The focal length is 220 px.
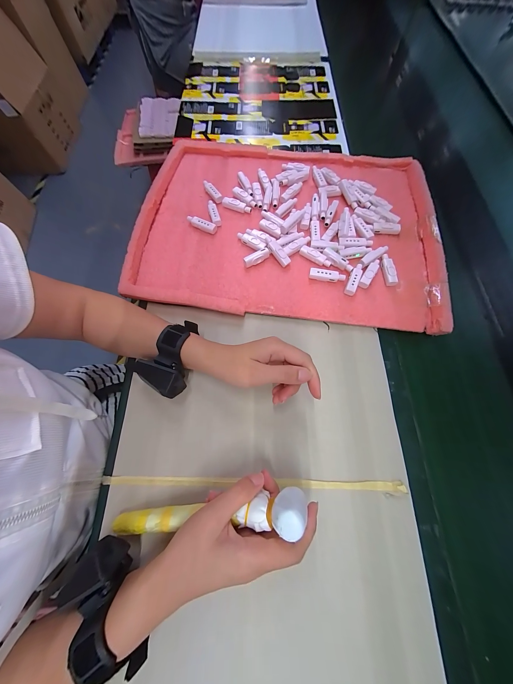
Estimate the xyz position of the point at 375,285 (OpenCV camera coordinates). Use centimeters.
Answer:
(19.2, -9.2, 35.1)

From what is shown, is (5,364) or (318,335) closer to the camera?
(5,364)

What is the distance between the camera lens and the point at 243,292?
1.150 feet

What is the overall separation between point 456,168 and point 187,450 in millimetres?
1700

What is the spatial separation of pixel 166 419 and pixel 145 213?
352 millimetres

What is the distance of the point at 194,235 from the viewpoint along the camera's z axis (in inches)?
15.49

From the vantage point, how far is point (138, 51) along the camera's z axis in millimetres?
1674

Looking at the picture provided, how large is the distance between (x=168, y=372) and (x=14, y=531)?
16.2 cm

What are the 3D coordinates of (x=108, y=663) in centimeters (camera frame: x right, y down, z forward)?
(-11.8, 25.7, 17.4)

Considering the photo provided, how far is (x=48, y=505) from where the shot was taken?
0.598 feet

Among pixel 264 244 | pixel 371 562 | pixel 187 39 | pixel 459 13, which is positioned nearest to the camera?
pixel 371 562

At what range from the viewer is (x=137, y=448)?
289 mm

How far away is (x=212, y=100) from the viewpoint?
1.842ft

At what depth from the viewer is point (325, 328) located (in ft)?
1.124

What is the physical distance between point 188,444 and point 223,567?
0.134m

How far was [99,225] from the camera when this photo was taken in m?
1.429

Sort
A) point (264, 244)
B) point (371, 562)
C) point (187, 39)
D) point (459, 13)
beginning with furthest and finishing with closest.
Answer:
point (187, 39) > point (459, 13) > point (264, 244) > point (371, 562)

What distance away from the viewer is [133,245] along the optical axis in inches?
14.31

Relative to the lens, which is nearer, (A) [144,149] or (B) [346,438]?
(B) [346,438]

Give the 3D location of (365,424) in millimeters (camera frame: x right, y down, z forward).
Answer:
(149, 114, 299)

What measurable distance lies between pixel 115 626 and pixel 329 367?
334mm

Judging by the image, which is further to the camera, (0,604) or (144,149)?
(144,149)

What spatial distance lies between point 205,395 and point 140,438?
10.2 centimetres
